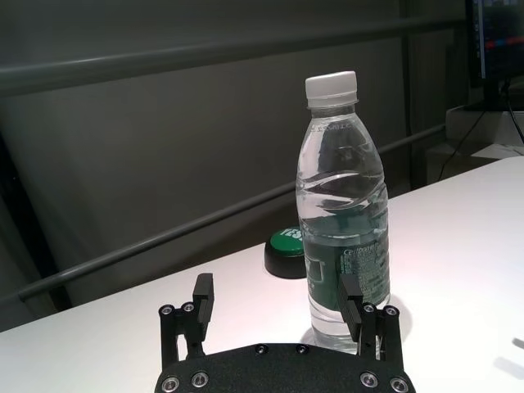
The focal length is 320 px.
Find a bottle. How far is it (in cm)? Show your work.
Location: (341, 186)
Edge pixels: (298, 213), (387, 210)
Size in the image = sqrt((387 - 298)^2 + (213 - 210)^2) = 89 px
Real size ≈ 6.0 cm
Distance = focal length * real size / size in the image = 320 * 6.0 / 89 = 21.6 cm
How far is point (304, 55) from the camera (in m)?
0.998
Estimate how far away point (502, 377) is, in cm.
23.4
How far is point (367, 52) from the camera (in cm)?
111.4
